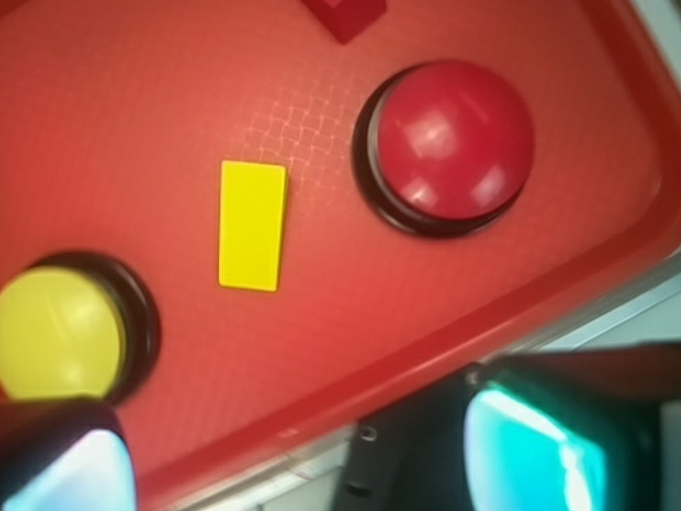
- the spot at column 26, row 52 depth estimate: 0.241 meters
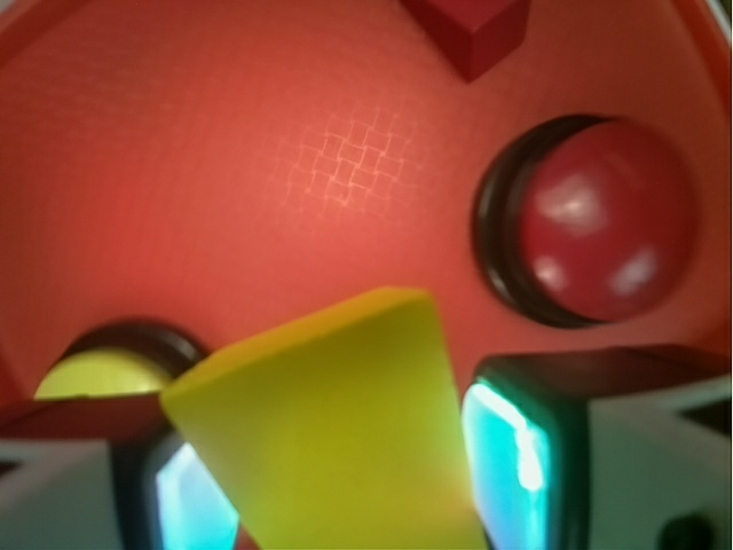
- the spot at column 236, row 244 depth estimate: 0.165 meters
